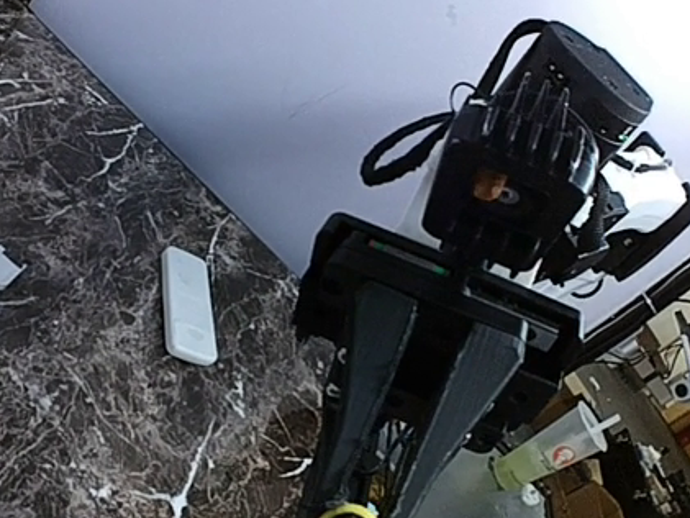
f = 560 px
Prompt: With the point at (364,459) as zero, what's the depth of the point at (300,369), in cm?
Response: 49.5 centimetres

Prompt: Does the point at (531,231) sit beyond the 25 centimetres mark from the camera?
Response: no

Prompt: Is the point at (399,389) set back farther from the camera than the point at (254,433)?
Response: no

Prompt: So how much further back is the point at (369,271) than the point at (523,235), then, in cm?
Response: 2.6 centimetres

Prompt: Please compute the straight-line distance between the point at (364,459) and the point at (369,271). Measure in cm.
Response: 6.0 centimetres

